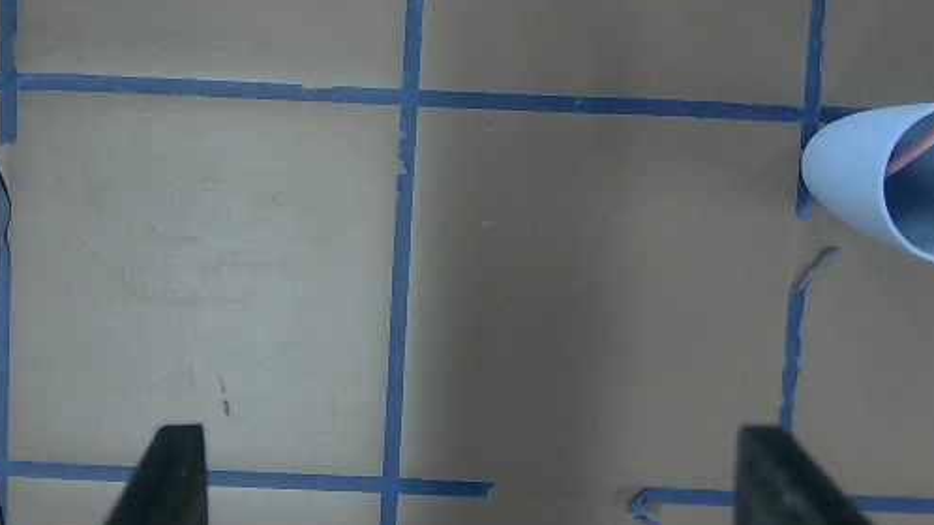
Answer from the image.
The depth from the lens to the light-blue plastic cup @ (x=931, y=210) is 480 millimeters.
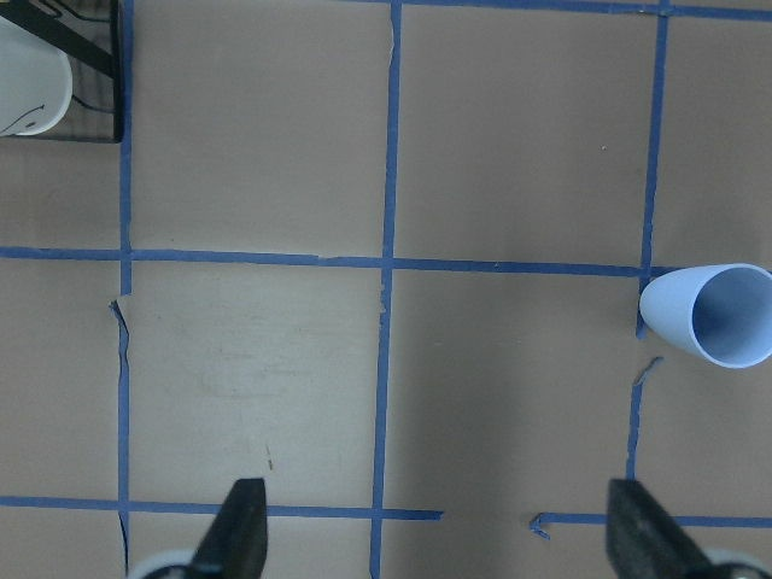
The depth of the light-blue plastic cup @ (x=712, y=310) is 504 millimeters.
